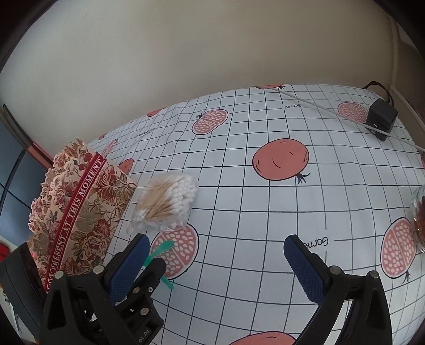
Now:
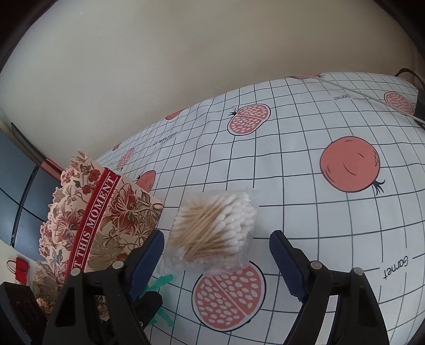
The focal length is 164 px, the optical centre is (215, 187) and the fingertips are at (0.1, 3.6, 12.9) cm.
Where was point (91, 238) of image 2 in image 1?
[81, 203]
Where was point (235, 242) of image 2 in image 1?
[176, 206]
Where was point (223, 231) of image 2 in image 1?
[170, 198]
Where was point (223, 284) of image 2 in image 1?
[170, 241]
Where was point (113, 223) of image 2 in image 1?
[97, 194]
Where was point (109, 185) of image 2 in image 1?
[98, 165]
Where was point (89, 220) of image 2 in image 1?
[80, 190]
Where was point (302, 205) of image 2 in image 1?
[231, 187]
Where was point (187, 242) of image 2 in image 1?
[147, 207]
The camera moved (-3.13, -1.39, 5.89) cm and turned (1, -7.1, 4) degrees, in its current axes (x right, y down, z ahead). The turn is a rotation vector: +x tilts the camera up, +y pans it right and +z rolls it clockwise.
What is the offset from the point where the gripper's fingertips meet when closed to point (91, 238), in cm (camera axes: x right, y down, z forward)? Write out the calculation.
Same point in image 1: (81, 203)
Lens distortion: too large to triangulate
Depth by eye ~ 12.2 cm
Right of the camera ~ -12.3 cm
Down from the camera ~ 5.0 cm
From the fingertips = (right, down, depth) - fingertips = (-12.3, 5.0, 12.2) - (0.1, 3.6, 12.9) = (-12.4, 1.4, -0.7) cm
Would the fingertips close on that exact spot? no
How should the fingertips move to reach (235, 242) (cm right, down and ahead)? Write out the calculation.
Same point in image 1: (176, 206)
Lens distortion: small
Corrected for the turn = (176, 206) rotated by (-1, 7.1, -4) degrees = (198, 210)
Disparity in x = 198 - 235 = -37 px
Pixels from centre = 198 - 215 = -17 px
Depth = (focal length * move right - pixels from centre * move ahead) / disparity = (164 * (-3.13) - (-17) * 5.89) / (-37) = (-513.32 - (-100.13)) / (-37) = -413.19 / (-37) = 11.2 cm
Right of the camera ~ 1.4 cm
Down from the camera ~ 4.0 cm
From the fingertips = (right, down, depth) - fingertips = (1.4, 4.0, 11.2) - (0.1, 3.6, 12.9) = (1.3, 0.4, -1.7) cm
Would the fingertips close on that exact spot? yes
